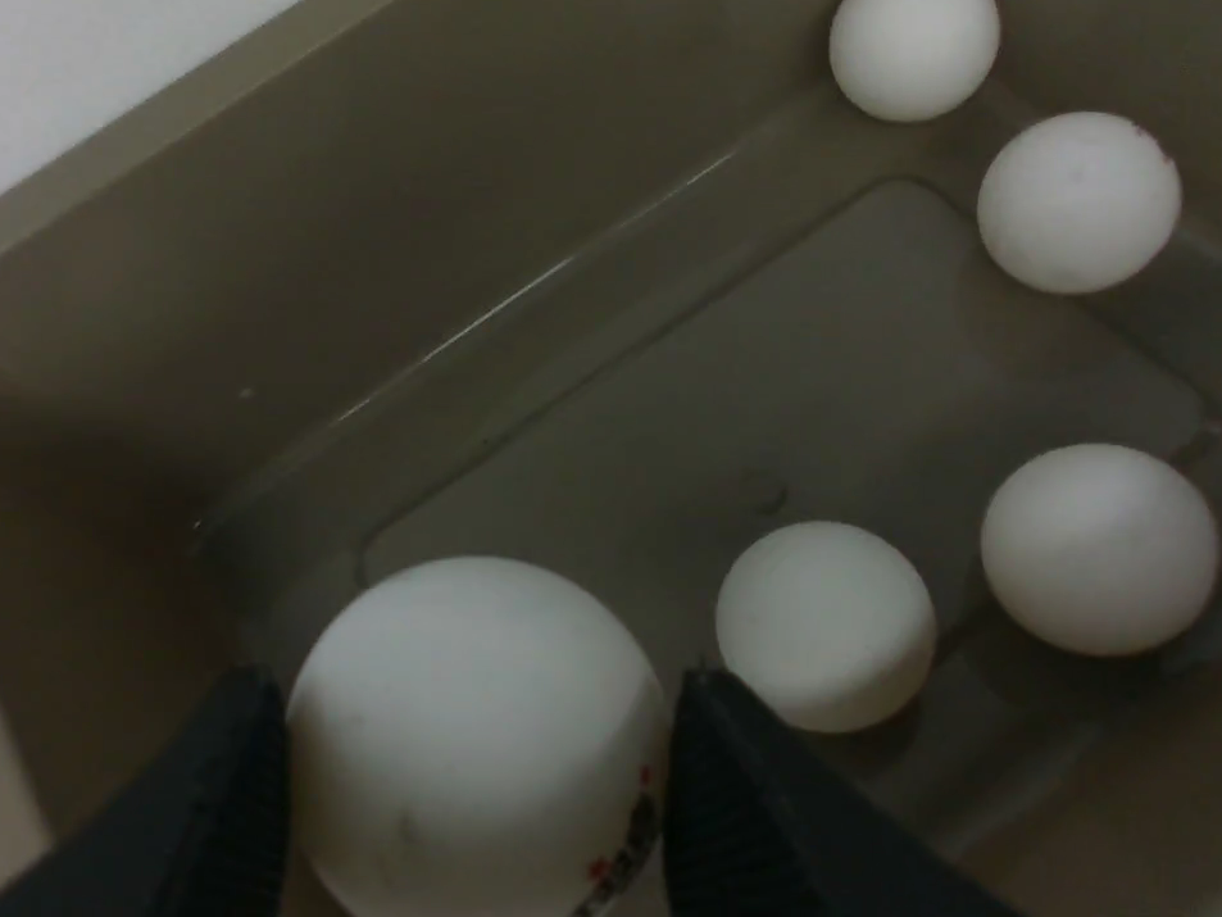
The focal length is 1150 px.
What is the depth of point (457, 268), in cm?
31.3
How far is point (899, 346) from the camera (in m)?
0.31
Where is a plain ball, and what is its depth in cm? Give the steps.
Position in the image: (1098, 527)
Endpoints: (1074, 650), (1125, 447)
Apparent size = √((1125 - 1074)² + (650 - 447)²) = 209 px
True size ≈ 4.5 cm
Distance from the camera = focal length · true size / apparent size = 1150 · 4.5 / 209 = 24.8 cm
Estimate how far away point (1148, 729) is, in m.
0.24
